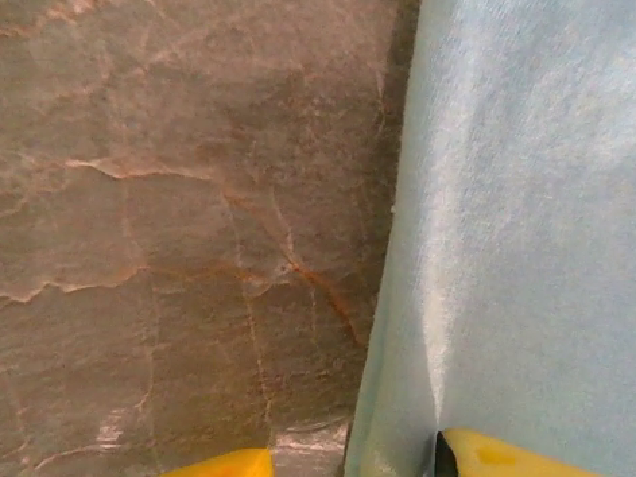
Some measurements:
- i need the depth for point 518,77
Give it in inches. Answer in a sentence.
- The estimated depth of point 518,77 from the camera is 3.6 in.
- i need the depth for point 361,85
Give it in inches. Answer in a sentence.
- The estimated depth of point 361,85 from the camera is 3.6 in.
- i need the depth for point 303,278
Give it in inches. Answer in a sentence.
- The estimated depth of point 303,278 from the camera is 3.8 in.
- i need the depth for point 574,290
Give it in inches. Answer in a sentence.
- The estimated depth of point 574,290 from the camera is 3.8 in.
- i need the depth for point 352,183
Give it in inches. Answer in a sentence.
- The estimated depth of point 352,183 from the camera is 3.7 in.
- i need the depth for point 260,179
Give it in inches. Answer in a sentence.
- The estimated depth of point 260,179 from the camera is 3.7 in.
